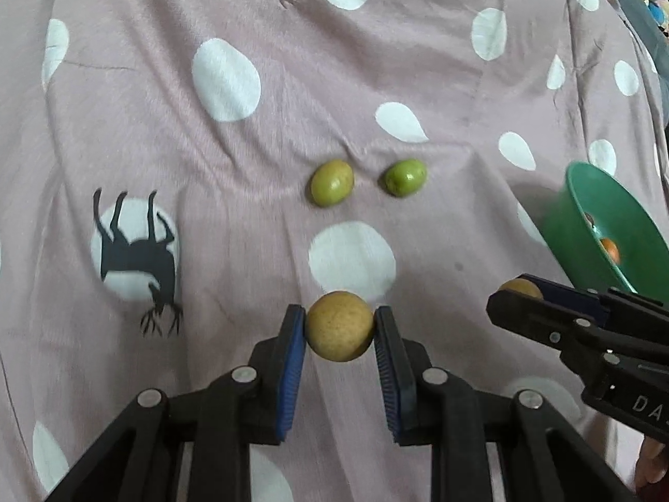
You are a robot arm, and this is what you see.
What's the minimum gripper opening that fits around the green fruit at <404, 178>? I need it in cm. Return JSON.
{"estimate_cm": 3.1}
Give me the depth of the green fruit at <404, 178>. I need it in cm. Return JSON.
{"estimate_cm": 27.9}
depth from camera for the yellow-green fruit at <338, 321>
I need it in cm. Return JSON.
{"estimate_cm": 10.4}
